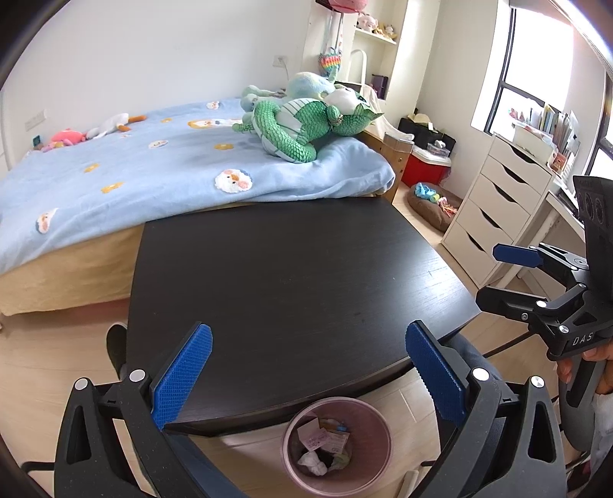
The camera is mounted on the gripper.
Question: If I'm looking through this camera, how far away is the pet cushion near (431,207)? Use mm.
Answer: 1257 millimetres

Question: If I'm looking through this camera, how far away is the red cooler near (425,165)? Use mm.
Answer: 1419 millimetres

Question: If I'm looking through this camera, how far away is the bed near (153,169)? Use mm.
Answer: 511 millimetres

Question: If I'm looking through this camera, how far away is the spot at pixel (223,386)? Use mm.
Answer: 232 millimetres

